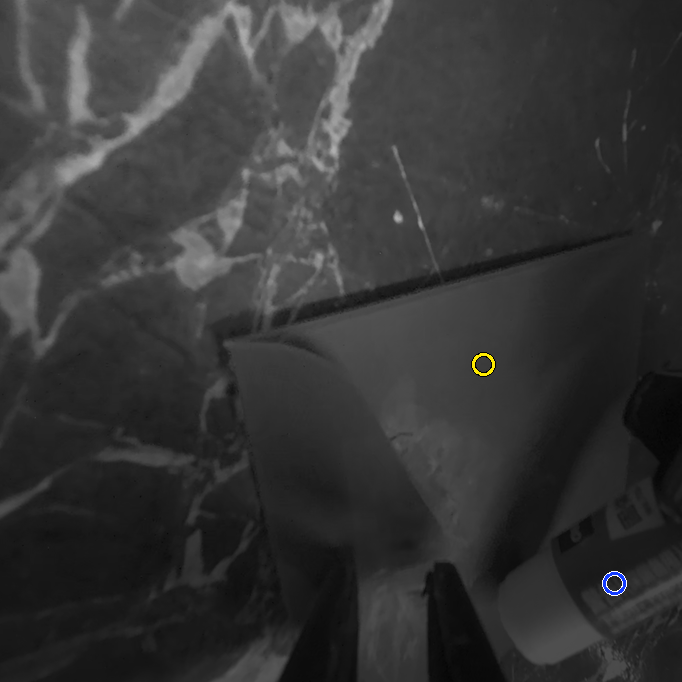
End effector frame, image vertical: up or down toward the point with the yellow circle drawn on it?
Pointing the TCP at the point with the yellow circle drawn on it means moving it in the image up.
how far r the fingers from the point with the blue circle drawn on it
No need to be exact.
The point with the blue circle drawn on it is located 2 inches from the end effector's fingertips.
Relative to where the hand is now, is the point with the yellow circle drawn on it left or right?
To grasp the point with the yellow circle drawn on it, the jaws have to slide right.
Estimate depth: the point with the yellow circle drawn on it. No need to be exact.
The distance between the lens and the point with the yellow circle drawn on it is 4 inches.
